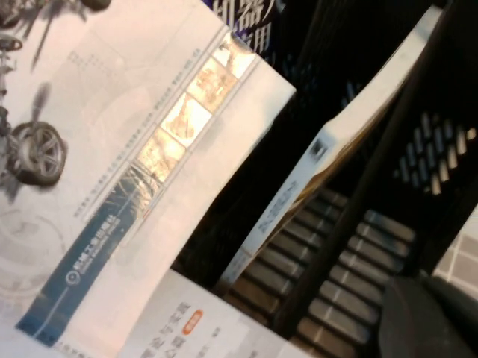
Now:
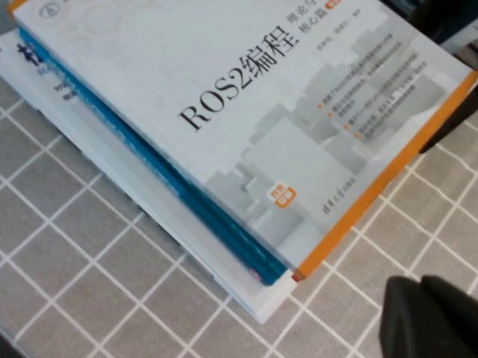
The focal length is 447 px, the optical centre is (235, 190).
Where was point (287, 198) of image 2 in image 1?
out of view
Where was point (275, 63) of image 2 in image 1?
out of view
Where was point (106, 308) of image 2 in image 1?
out of view
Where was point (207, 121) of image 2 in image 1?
out of view
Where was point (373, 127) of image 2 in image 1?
out of view
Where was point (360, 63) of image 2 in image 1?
out of view
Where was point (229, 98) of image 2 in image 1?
out of view
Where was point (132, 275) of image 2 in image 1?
out of view
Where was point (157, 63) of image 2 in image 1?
out of view
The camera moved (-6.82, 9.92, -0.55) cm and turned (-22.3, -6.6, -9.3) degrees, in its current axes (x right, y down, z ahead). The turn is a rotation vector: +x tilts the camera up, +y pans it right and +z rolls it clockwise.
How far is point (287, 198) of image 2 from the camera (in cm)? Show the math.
In image 1: out of view, so can't triangulate
Depth ≈ 27.1 cm
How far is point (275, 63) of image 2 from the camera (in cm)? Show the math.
In image 1: out of view, so can't triangulate
Depth ≈ 30.2 cm
